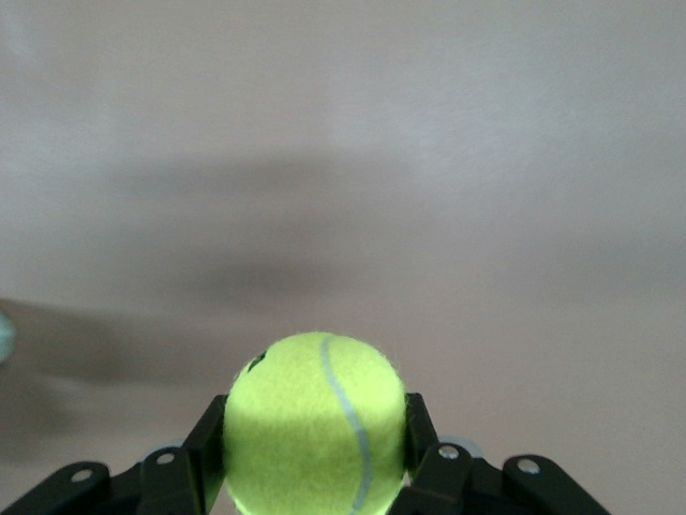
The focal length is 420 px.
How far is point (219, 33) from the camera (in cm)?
35.8
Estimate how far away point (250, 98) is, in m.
0.37
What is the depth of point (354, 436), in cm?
11.8
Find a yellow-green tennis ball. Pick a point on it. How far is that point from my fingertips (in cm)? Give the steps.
Where the fingertips would meet: at (318, 410), depth ≈ 16.4 cm
Yellow-green tennis ball: at (315, 412), depth ≈ 12.0 cm
Forward = object depth − fingertip depth = 12.0 − 16.4 = -4.4 cm
Right of the fingertips ≈ 0.2 cm
Down from the fingertips ≈ -1.5 cm
Total distance = √(forward² + right² + down²) = √((-4.4)² + 0.2² + (-1.5)²) = 4.7 cm
